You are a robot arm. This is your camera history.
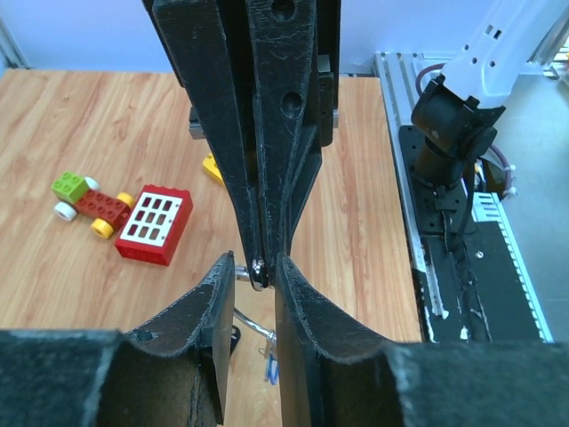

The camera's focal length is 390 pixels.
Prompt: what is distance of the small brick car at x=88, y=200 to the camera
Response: 0.485 meters.

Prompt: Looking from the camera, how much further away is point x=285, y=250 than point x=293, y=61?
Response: Close to 0.034 meters.

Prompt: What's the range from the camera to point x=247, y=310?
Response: It's roughly 0.436 meters from the lens.

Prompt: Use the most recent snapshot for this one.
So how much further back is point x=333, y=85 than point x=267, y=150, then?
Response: 0.030 meters, approximately.

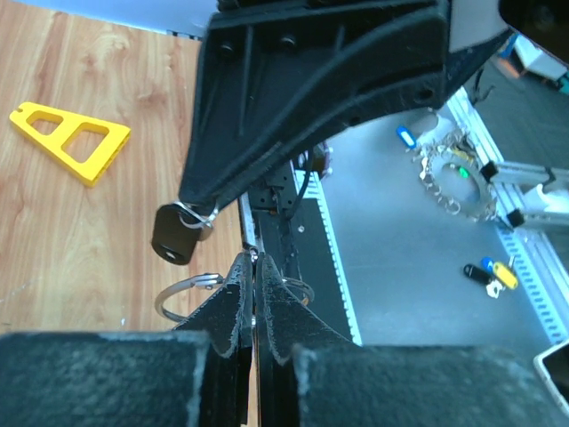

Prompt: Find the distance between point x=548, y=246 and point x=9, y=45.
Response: Close to 0.930 meters.

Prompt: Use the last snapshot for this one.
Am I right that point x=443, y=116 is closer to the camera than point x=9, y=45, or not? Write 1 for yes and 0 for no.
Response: 0

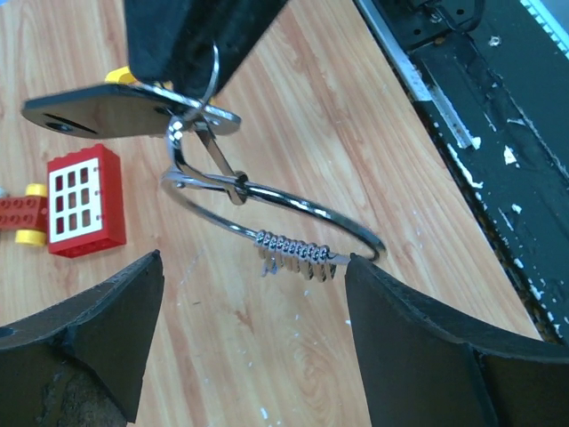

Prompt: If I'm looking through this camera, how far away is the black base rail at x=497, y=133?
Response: The black base rail at x=497, y=133 sits about 0.328 meters away.

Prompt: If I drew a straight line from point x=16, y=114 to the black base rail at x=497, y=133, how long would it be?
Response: Roughly 0.511 meters in a straight line.

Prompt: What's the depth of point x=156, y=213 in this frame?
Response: That's 0.366 meters.

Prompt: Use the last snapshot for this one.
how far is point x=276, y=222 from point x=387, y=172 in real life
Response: They're about 0.104 meters apart.

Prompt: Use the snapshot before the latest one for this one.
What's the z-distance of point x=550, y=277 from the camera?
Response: Estimated at 0.682 meters.

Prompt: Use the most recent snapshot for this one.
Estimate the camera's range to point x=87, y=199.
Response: Estimated at 0.346 meters.

